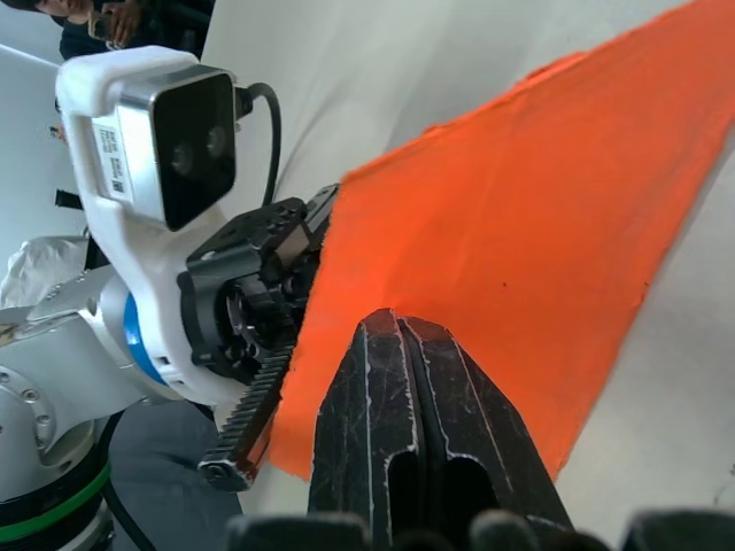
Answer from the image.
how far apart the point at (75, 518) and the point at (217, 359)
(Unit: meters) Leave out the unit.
0.149

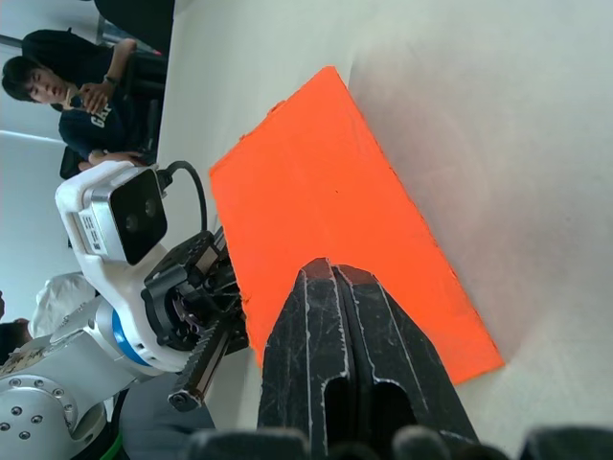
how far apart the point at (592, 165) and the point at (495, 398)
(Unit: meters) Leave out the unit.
0.076

